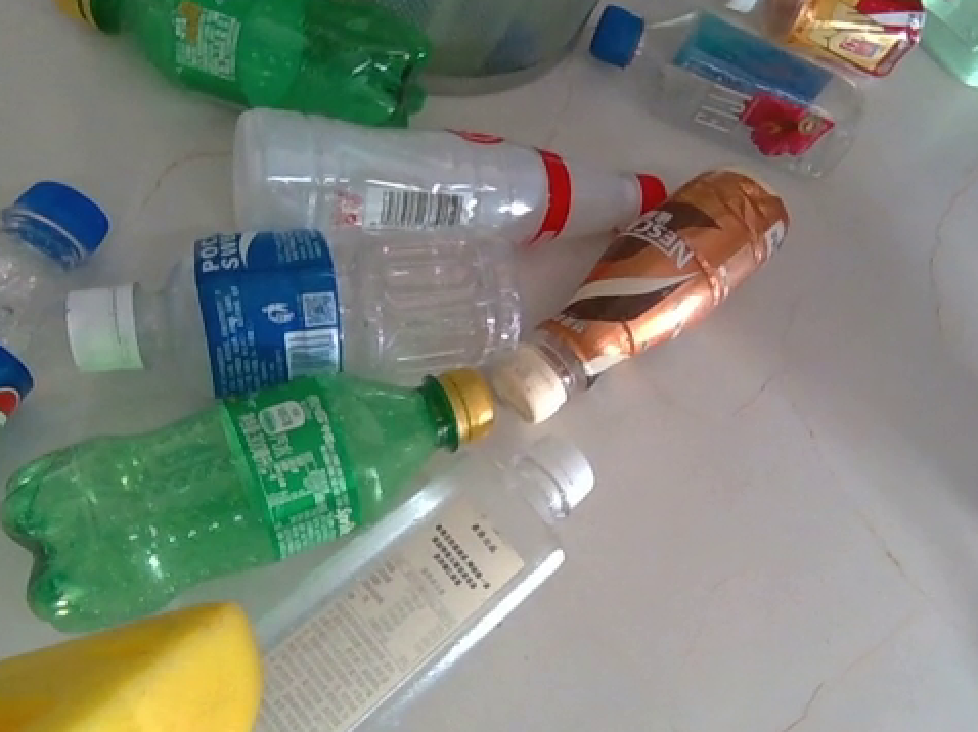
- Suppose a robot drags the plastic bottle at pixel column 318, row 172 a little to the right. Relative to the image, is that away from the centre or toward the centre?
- Toward the centre
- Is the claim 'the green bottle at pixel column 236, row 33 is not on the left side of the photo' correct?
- No
